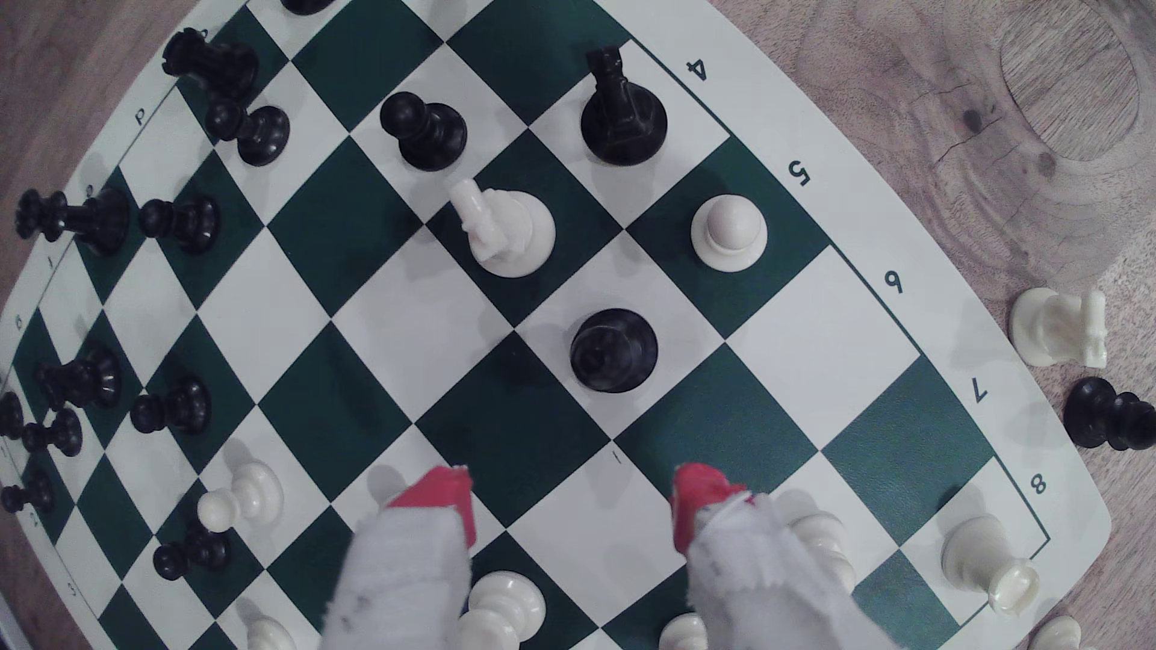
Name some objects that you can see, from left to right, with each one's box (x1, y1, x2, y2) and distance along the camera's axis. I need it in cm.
green and white chessboard: [0, 0, 1110, 650]; 18.5 cm
black chess piece: [16, 187, 129, 256]; 19.2 cm
black chess piece: [34, 345, 121, 411]; 19.1 cm
black chess piece: [130, 376, 211, 435]; 19.1 cm
black chess piece: [138, 195, 220, 255]; 19.0 cm
black chess piece: [153, 521, 231, 581]; 19.0 cm
black chess piece: [162, 28, 259, 101]; 18.5 cm
white chess piece: [197, 462, 284, 533]; 18.7 cm
black chess piece: [205, 99, 290, 167]; 18.7 cm
black chess piece: [379, 91, 467, 172]; 17.7 cm
white chess piece: [449, 179, 555, 278]; 16.5 cm
black chess piece: [570, 309, 658, 393]; 15.1 cm
black chess piece: [580, 46, 668, 166]; 15.5 cm
white chess piece: [691, 194, 768, 272]; 15.5 cm
white chess piece: [789, 512, 856, 593]; 17.4 cm
white chess piece: [942, 515, 1040, 614]; 16.2 cm
white chess piece: [1010, 288, 1107, 368]; 15.7 cm

